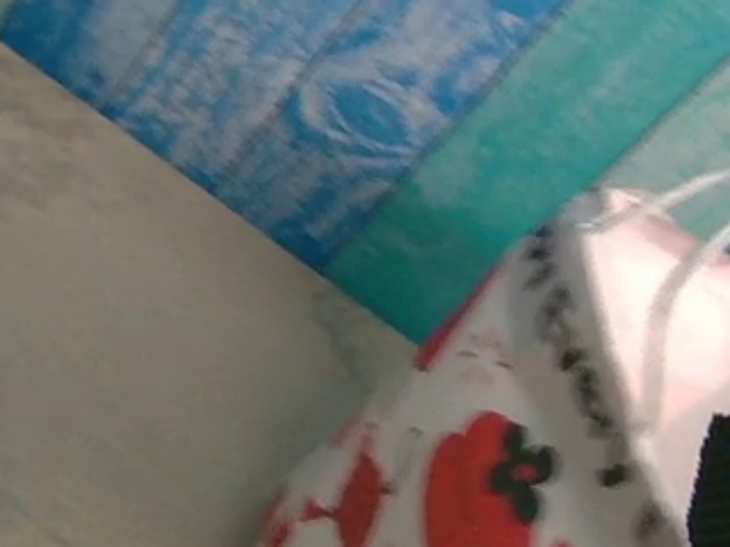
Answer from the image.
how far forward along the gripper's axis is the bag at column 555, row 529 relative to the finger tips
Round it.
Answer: I'd say 10 centimetres.
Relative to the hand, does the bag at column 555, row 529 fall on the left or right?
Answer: Right, as far as I can tell.
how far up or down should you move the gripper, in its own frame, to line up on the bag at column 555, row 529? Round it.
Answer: Shift 13 centimetres down.
